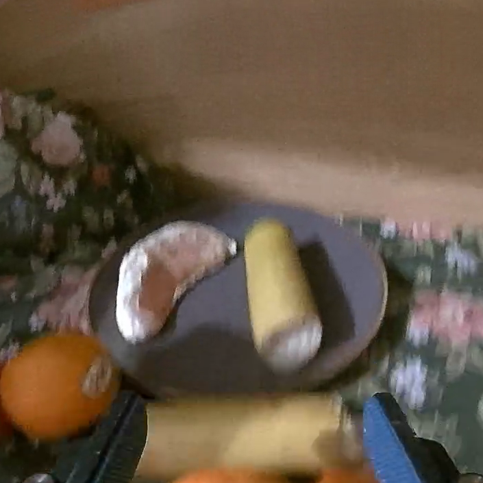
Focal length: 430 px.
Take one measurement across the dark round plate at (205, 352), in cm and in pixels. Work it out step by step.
Actual span ~ 18.9 cm
Opposite edges: (90, 300), (385, 294)
Span in the image = sqrt((385 - 90)**2 + (300 - 294)**2) = 295 px
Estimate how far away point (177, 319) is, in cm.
26.6
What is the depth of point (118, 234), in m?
0.343
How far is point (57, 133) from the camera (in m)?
0.291
